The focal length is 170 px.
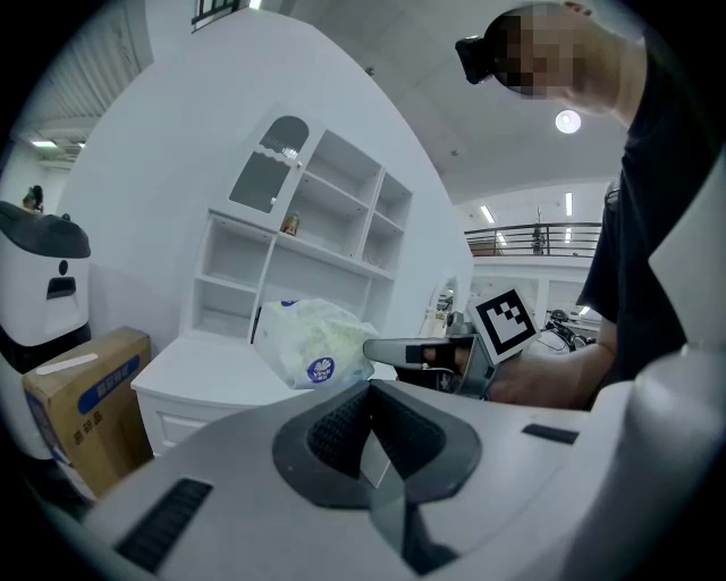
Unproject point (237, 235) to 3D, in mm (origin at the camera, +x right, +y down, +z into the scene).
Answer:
(-659, -292, 742)

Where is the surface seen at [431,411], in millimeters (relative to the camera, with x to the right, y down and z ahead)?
(30, 53, 64)

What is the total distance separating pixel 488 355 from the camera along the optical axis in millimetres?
133

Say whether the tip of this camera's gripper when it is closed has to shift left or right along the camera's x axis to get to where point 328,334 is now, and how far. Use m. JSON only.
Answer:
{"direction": "left", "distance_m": 0.042}

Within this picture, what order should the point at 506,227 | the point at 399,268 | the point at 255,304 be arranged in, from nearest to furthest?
the point at 255,304
the point at 399,268
the point at 506,227

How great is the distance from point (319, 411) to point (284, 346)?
0.272ft

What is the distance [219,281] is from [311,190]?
63.3 centimetres

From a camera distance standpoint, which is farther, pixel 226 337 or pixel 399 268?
pixel 399 268

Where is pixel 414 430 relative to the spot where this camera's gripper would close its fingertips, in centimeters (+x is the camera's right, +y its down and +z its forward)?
(1.5, 1.1, -4.5)

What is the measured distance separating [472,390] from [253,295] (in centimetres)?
98.8

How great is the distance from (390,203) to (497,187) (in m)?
4.695

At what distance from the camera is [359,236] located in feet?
2.968

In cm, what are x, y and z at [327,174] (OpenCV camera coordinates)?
(-24.4, -75.8, 96.1)

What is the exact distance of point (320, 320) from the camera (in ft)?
0.520

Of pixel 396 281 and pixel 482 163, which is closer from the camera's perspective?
pixel 396 281

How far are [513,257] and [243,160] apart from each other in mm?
4641

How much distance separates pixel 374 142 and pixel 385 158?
0.147 metres

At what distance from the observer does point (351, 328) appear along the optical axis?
18.0cm

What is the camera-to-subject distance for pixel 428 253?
1.522m

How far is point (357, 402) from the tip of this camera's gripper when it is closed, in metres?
0.027

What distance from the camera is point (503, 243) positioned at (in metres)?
3.458

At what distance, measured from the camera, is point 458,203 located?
15.025ft

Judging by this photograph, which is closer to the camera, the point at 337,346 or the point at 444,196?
the point at 337,346

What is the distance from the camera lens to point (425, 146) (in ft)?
11.954

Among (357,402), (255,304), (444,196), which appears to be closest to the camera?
(357,402)

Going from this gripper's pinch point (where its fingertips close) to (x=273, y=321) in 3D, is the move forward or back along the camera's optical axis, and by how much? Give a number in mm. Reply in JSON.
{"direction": "forward", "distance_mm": 39}

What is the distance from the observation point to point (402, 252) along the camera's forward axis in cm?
104.9
